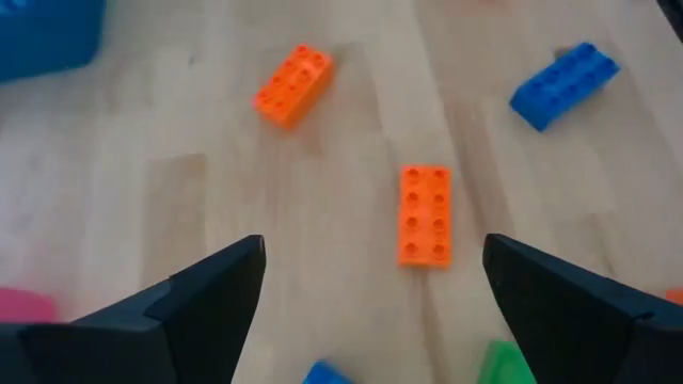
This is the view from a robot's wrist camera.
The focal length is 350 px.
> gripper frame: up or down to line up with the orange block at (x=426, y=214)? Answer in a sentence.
In the gripper's frame, pointing straight at the orange block at (x=426, y=214) requires the gripper to move down.
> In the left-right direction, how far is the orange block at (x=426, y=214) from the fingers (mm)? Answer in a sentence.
The horizontal offset in the image from the tool tip to the orange block at (x=426, y=214) is 41 millimetres to the right.
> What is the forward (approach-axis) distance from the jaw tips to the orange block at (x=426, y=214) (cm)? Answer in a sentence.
The axial distance from the jaws to the orange block at (x=426, y=214) is 10.3 centimetres.
